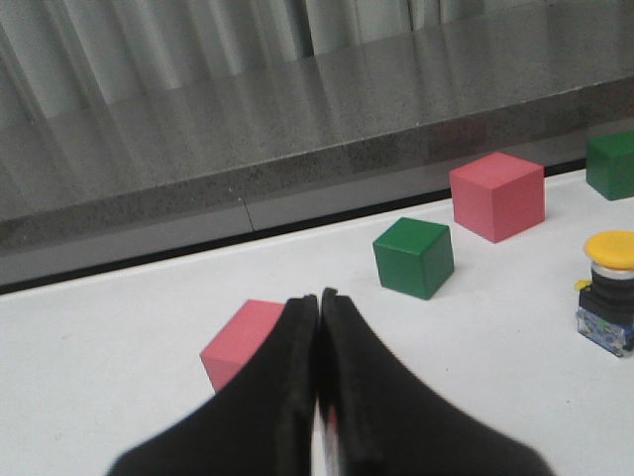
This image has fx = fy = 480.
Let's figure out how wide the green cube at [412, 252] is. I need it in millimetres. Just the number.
71
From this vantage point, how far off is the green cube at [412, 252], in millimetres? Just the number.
398
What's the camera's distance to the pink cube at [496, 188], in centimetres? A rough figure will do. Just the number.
44
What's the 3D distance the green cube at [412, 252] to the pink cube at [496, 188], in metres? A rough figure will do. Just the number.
0.11
